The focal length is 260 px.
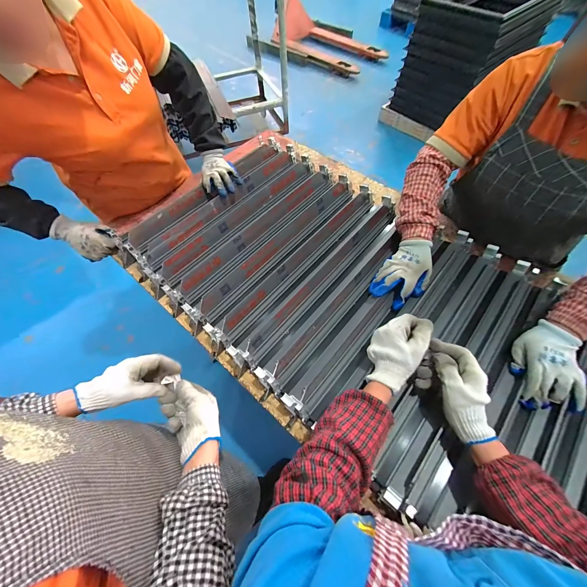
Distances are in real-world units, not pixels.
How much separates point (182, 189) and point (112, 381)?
2.032ft

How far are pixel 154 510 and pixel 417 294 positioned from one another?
0.580 meters

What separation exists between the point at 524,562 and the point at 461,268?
517mm

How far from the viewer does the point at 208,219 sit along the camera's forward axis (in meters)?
0.713

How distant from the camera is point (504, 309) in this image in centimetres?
55.4

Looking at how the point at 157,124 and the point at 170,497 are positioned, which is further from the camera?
the point at 157,124

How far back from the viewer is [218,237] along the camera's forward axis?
675 mm

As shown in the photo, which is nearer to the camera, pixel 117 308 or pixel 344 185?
pixel 344 185

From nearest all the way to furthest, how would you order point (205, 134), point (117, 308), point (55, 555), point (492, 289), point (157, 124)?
point (55, 555)
point (492, 289)
point (157, 124)
point (205, 134)
point (117, 308)

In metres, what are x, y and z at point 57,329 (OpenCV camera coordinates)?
(-1.303, 0.196, 1.448)

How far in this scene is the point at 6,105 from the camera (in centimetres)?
45.7

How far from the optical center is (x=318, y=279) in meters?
0.624

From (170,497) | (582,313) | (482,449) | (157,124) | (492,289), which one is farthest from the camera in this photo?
(157,124)

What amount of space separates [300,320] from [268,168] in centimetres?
49.5

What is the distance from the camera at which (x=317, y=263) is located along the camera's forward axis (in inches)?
25.32

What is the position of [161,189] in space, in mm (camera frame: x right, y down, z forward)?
(-396, -313, 787)

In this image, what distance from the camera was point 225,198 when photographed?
2.389 feet

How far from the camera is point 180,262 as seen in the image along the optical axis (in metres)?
0.628

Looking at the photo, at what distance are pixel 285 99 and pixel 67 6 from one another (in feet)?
5.553

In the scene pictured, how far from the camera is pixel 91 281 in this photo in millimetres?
1550

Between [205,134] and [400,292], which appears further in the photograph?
[205,134]

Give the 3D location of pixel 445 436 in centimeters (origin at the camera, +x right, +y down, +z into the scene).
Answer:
(26.6, 25.1, 45.9)

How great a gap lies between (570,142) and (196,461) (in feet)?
2.772
